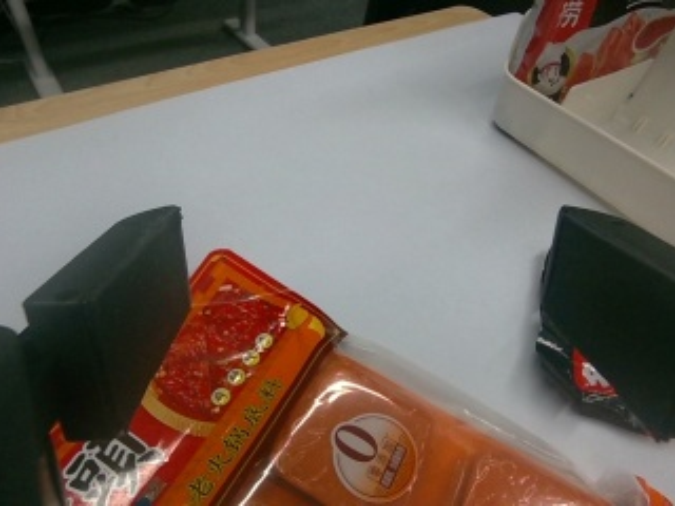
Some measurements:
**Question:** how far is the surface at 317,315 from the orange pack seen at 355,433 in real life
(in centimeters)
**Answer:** The distance from the orange pack seen at 355,433 to the surface at 317,315 is 6.8cm.

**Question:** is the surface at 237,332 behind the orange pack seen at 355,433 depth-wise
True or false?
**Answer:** true

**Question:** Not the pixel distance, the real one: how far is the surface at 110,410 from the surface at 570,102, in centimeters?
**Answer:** The straight-line distance between the surface at 110,410 and the surface at 570,102 is 40.8cm.

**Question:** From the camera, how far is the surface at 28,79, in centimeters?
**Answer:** From the lens, the surface at 28,79 is about 148.9cm away.

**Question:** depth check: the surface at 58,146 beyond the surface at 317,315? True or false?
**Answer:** true

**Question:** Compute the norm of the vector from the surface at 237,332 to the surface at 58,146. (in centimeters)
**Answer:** The Euclidean distance from the surface at 237,332 to the surface at 58,146 measures 20.4cm.

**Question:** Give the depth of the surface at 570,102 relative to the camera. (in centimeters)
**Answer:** The surface at 570,102 appears at a camera distance of 37.4cm.

